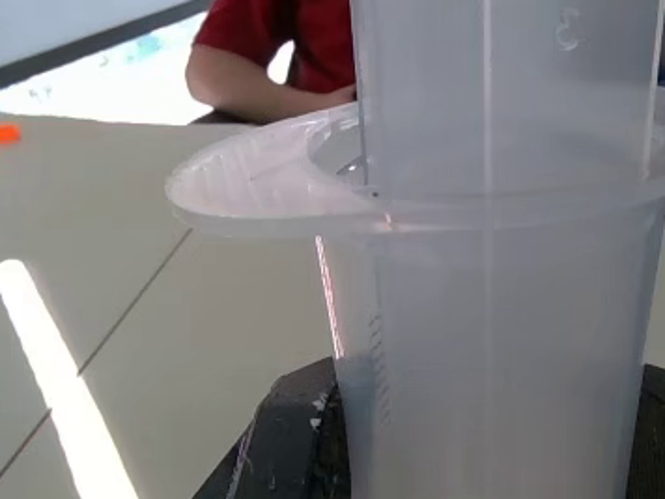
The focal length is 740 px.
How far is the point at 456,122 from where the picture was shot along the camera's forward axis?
0.07 meters

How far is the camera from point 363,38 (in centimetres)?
7.1

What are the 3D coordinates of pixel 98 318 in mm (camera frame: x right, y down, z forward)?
(-136, 41, 447)

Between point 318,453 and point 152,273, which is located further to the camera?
point 152,273

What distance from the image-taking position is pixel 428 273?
0.231 feet

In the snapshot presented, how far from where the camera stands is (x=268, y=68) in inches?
42.24

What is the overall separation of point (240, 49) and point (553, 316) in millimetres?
1028

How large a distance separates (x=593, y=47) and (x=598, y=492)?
0.05 meters

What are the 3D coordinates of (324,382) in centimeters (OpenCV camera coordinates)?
(-0.1, 1.6, 8.6)

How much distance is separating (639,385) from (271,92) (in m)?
0.98

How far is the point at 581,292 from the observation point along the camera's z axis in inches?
2.77

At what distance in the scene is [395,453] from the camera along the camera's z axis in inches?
3.18

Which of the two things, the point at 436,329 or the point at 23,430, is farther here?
the point at 23,430

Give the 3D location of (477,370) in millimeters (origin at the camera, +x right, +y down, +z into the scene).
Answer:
(15, 12, 73)

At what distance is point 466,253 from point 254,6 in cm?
103.2

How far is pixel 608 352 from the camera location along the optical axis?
7.4 cm

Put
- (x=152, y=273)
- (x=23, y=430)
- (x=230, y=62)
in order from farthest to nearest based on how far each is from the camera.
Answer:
(x=230, y=62)
(x=152, y=273)
(x=23, y=430)

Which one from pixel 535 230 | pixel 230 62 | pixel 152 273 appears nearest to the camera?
pixel 535 230

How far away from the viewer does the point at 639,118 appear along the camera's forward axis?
71mm

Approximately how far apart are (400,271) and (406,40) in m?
0.02

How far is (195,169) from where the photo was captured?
99mm
